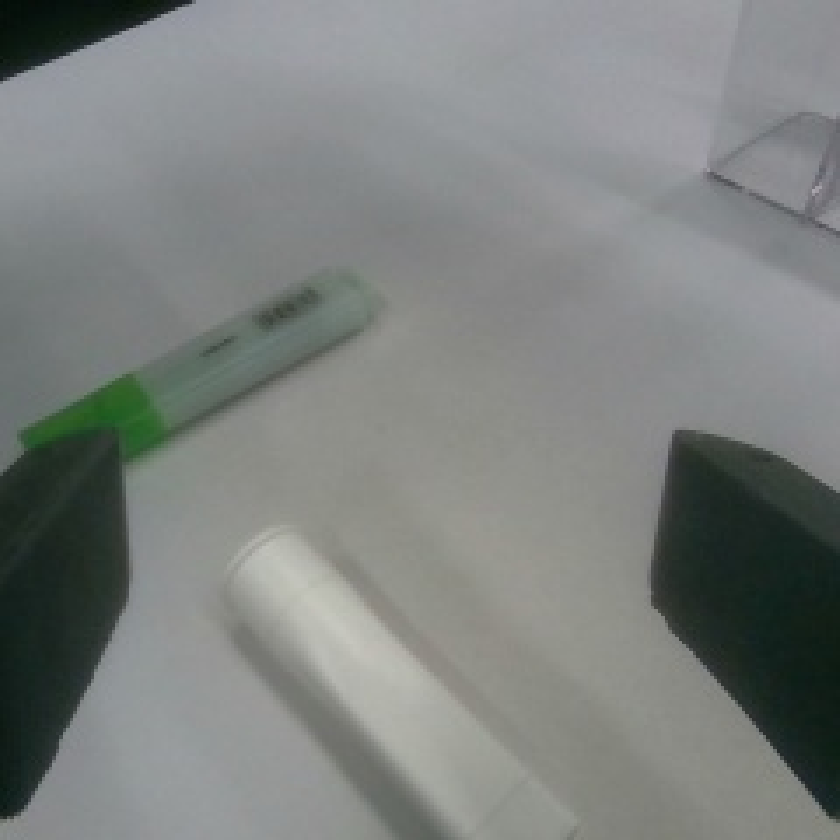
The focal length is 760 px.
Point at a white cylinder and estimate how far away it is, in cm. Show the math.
Location: (467, 782)
Endpoints: (362, 737), (427, 673)
Span in the image = sqrt((427 - 362)^2 + (737 - 673)^2) = 91 px
Actual span ≈ 1.8 cm
Depth = focal length * actual span / span in the image = 760 * 1.8 / 91 = 15.0 cm
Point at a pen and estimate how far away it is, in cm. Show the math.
Location: (159, 397)
Endpoints: (185, 345), (217, 404)
Span in the image = sqrt((217 - 185)^2 + (404 - 345)^2) = 67 px
Actual span ≈ 2.2 cm
Depth = focal length * actual span / span in the image = 760 * 2.2 / 67 = 25.0 cm
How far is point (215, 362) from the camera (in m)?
0.235
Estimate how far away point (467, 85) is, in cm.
34.8
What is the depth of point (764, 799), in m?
0.151
